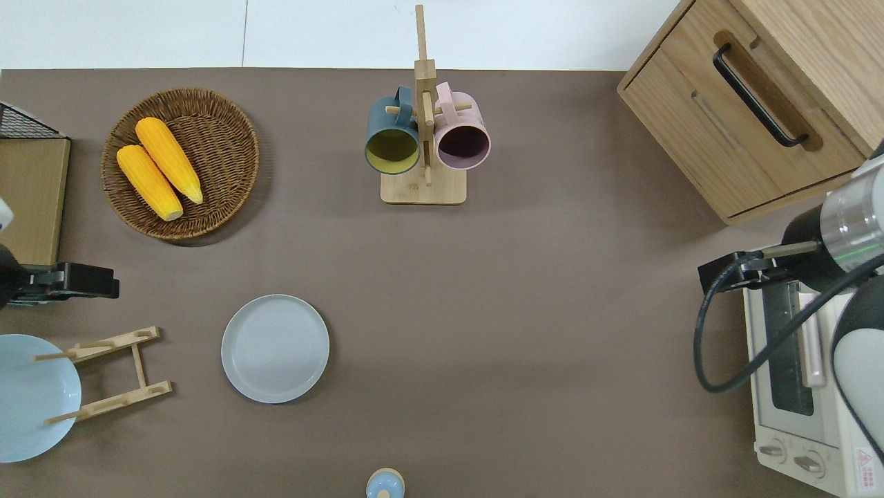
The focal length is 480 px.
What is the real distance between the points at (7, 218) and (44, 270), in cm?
9.6
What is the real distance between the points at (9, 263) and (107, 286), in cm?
8.3
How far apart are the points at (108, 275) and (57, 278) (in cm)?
5.2
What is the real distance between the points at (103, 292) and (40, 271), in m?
0.054
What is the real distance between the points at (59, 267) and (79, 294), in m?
0.053
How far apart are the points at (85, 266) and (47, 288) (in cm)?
3.7
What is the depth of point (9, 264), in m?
0.415
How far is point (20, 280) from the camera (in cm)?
42.3
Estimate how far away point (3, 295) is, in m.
0.410
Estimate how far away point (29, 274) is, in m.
0.434
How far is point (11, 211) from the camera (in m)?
0.369
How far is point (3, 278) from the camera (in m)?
0.406
